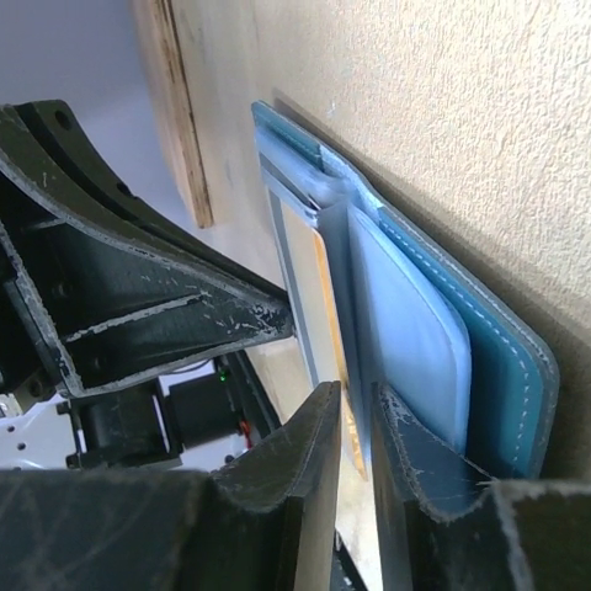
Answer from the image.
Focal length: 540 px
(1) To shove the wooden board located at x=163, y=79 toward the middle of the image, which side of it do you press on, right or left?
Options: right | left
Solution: left
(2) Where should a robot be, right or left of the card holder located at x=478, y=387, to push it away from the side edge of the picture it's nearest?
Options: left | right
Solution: right
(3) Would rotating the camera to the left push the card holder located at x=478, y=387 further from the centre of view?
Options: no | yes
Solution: yes
